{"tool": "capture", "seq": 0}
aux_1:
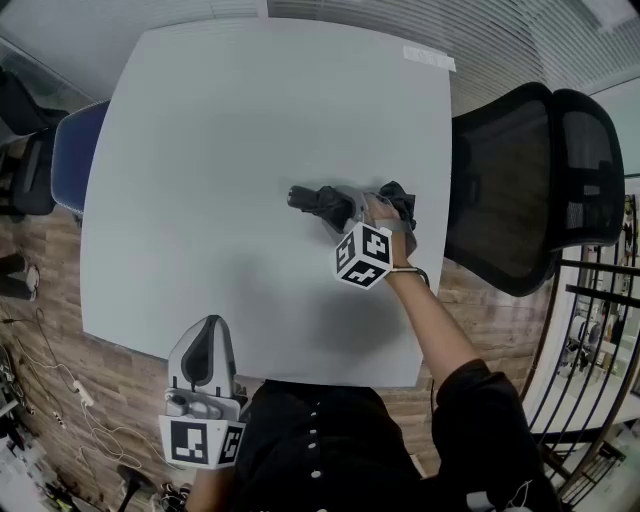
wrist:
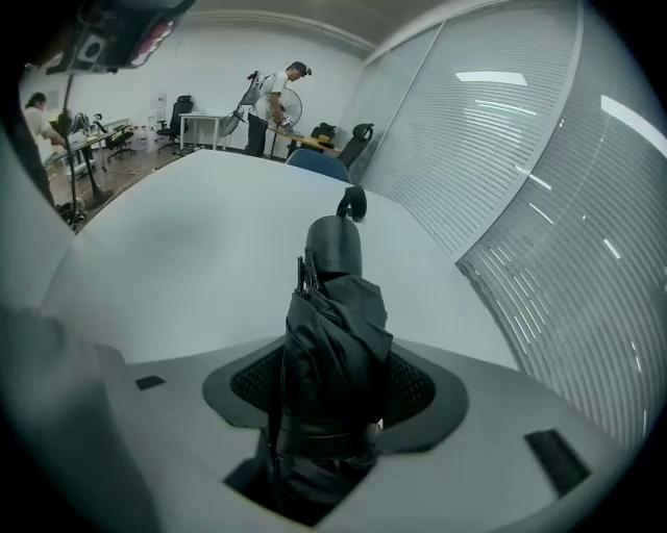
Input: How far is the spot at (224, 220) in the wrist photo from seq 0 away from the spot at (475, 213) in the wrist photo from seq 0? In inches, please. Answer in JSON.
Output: {"result_in": 29.2}
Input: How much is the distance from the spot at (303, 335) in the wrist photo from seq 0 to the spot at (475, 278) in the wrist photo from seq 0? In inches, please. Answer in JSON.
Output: {"result_in": 23.5}
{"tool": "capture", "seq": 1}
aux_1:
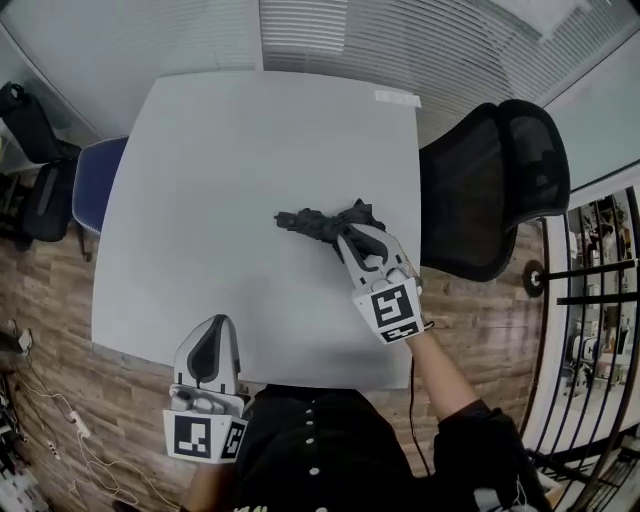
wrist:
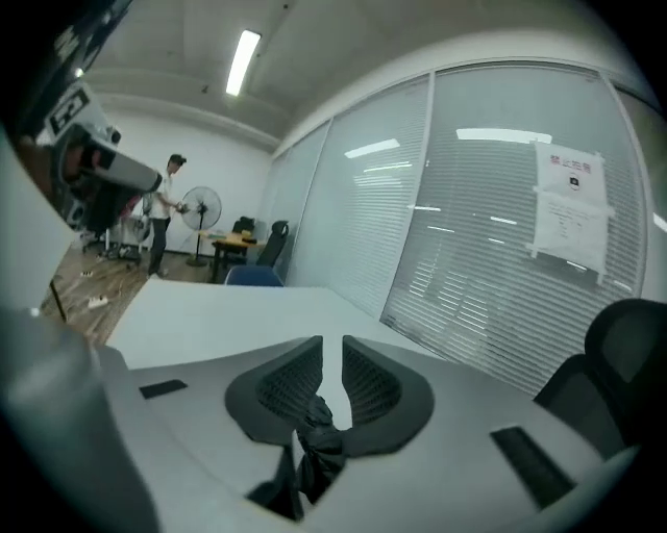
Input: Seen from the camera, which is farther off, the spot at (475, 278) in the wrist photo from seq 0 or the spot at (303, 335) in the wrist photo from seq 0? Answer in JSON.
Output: {"result": "spot at (475, 278) in the wrist photo from seq 0"}
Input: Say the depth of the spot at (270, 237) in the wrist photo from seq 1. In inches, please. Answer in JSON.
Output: {"result_in": 67.8}
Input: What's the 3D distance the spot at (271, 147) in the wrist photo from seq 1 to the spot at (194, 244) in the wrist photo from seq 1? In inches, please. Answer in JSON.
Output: {"result_in": 100.4}
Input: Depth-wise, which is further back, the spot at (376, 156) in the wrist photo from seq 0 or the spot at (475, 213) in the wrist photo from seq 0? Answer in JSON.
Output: {"result": "spot at (376, 156) in the wrist photo from seq 0"}
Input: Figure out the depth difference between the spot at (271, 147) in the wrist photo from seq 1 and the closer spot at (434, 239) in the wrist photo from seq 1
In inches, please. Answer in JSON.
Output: {"result_in": 86.5}
